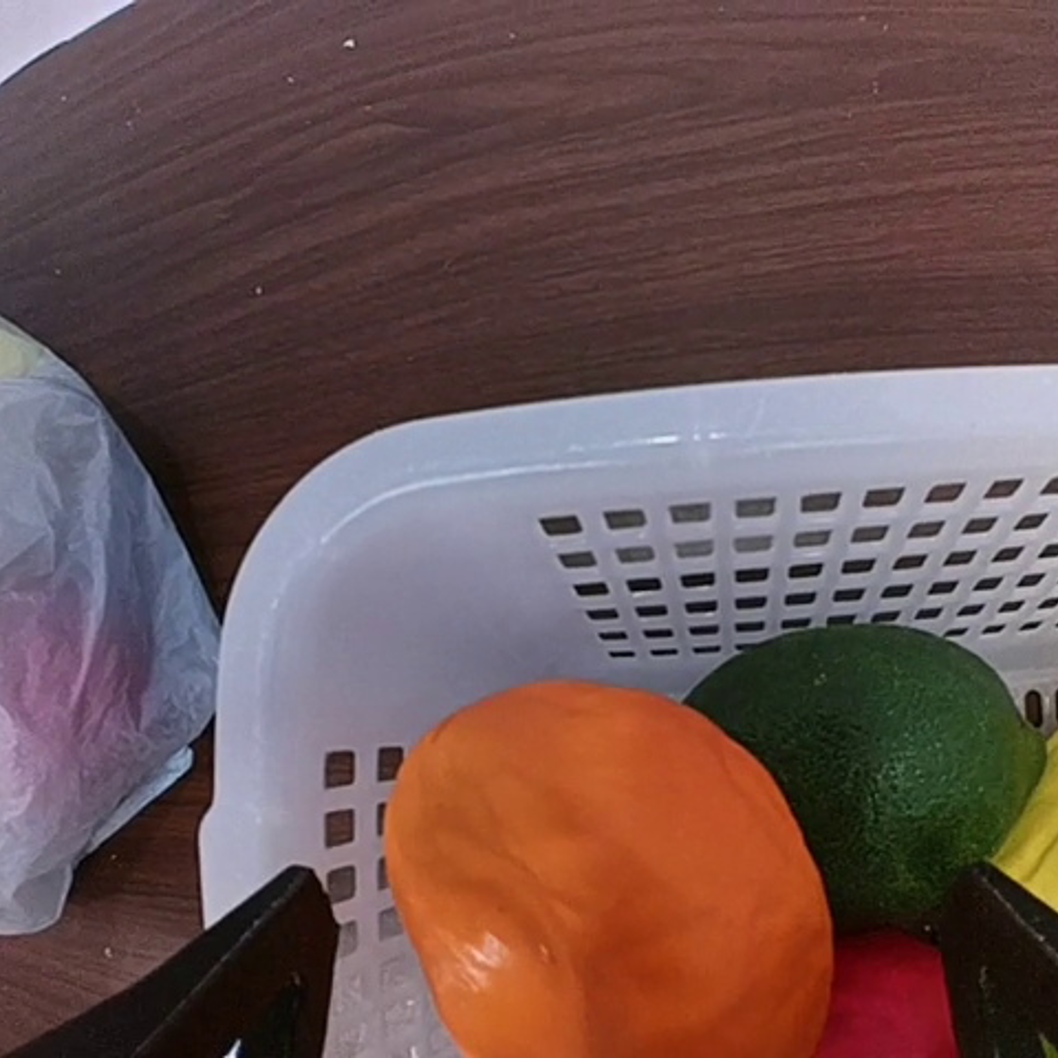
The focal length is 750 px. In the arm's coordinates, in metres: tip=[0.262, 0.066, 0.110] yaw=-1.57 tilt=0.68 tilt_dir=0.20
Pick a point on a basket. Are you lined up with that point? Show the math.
Basket: pixel (1034, 516)
Spot straight below the gripper: (637, 924)
Offset right in the image ≈ 0.070 m
Offset up in the image ≈ 0.060 m
Image right, in the arm's axes = (cos(yaw), sin(yaw)) = (cos(-1.57), sin(-1.57)) = (0.001, -1.000)
Image up, in the arm's axes = (-sin(yaw), cos(yaw)) = (1.000, 0.001)
Move = offset right × image right + offset up × image up = 0.070 × (0.001, -1.000) + 0.060 × (1.000, 0.001) = (0.060, -0.070) m
Target = tip + move = (0.262, 0.066) + (0.060, -0.070) = (0.322, -0.004) m
Distance to move = √(0.060² + (-0.070)²) = 0.092 m
Lined up (within 0.02 m)? 0.092 ≥ 0.02, so no
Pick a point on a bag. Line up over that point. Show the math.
Bag: pixel (65, 622)
Spot straight below the gripper: (637, 924)
Offset right in the image ≈ -0.167 m
Offset up in the image ≈ 0.047 m
Image right, in the arm's axes = (cos(yaw), sin(yaw)) = (cos(-1.57), sin(-1.57)) = (0.001, -1.000)
Image up, in the arm's axes = (-sin(yaw), cos(yaw)) = (1.000, 0.001)
Move = offset right × image right + offset up × image up = -0.167 × (0.001, -1.000) + 0.047 × (1.000, 0.001) = (0.047, 0.167) m
Target = tip + move = (0.262, 0.066) + (0.047, 0.167) = (0.309, 0.233) m
Distance to move = √(0.047² + 0.167²) = 0.173 m
Lined up to begin with (within 0.02 m)? 0.173 ≥ 0.02, so no
